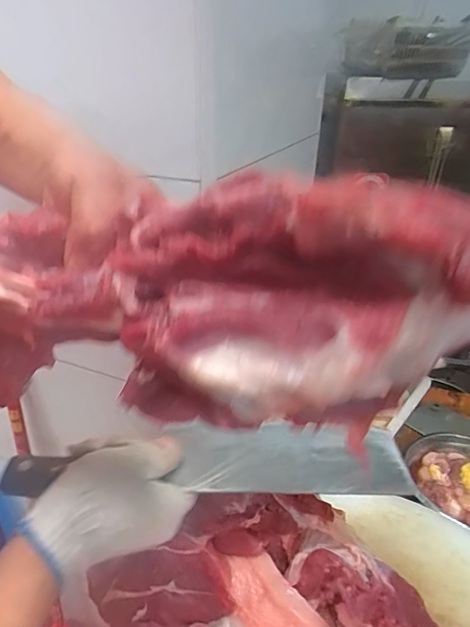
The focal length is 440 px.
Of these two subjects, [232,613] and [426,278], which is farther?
[232,613]

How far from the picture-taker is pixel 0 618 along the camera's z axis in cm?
23.7

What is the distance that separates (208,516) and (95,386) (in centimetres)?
35.7

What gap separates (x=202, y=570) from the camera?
349 mm

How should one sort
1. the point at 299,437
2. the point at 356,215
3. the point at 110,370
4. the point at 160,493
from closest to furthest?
the point at 356,215 → the point at 160,493 → the point at 299,437 → the point at 110,370

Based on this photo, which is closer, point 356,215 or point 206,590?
point 356,215

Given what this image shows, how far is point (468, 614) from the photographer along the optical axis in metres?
0.421

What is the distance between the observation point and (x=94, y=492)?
0.297m

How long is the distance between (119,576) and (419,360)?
12.28 inches

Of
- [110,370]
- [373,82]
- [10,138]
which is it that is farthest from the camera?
[373,82]

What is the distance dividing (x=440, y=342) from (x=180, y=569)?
27.7 cm

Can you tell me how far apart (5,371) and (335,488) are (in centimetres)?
25.9

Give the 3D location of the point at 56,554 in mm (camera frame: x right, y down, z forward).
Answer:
(-110, 148, 268)

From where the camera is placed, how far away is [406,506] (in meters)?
0.519

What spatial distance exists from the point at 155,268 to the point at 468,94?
3.687 ft

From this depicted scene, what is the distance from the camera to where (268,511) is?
1.276 ft

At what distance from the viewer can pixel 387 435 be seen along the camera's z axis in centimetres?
40.2

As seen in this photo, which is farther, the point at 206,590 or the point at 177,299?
the point at 206,590

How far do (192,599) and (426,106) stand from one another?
109.4 cm

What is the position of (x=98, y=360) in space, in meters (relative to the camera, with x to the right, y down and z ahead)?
(-0.208, 0.071, 0.661)

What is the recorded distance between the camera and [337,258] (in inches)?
7.24

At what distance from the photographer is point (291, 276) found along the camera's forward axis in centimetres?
19.7

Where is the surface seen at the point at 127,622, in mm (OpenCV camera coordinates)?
(-86, 244, 349)
